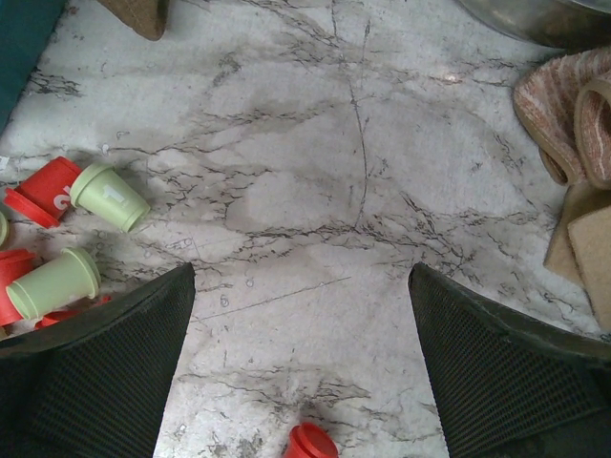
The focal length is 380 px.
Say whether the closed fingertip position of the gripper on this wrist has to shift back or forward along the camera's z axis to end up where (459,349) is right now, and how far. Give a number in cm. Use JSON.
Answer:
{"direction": "back", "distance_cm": 4.7}

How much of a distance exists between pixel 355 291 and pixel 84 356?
0.735 feet

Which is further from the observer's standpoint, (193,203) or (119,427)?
(193,203)

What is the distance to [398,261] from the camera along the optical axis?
0.291 meters

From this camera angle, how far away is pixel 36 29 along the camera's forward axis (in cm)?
25.6

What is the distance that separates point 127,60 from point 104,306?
25.5 cm

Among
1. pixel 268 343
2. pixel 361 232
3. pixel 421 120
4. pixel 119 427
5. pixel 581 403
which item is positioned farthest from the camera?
pixel 421 120

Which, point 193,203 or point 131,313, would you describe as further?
point 193,203

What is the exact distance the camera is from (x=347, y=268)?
0.284 m

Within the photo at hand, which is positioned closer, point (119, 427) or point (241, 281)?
point (119, 427)

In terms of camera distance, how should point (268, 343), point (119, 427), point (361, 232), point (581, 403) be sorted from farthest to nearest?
point (361, 232), point (268, 343), point (119, 427), point (581, 403)

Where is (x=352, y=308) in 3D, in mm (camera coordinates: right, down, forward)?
(34, 58, 280)

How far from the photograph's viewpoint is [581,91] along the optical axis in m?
0.266

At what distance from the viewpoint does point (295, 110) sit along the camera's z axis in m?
0.299

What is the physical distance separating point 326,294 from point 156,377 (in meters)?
0.179

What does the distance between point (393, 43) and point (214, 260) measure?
23.7 cm

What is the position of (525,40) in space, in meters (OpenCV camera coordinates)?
(0.186, -0.163, 0.316)

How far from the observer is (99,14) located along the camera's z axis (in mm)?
288

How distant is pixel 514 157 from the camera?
12.61 inches

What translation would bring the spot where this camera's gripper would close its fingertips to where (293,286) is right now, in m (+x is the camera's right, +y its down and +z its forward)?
(-0.005, 0.023, 0.127)

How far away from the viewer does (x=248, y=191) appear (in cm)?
28.3

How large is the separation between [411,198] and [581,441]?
0.817ft

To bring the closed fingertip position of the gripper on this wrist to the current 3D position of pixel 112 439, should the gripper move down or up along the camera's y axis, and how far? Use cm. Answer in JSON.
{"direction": "down", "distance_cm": 3.0}

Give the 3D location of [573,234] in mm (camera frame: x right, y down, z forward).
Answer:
(205, 3, 286)

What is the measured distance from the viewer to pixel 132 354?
9.5 cm

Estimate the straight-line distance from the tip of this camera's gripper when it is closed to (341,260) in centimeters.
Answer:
13.9

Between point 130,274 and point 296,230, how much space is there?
0.399 feet
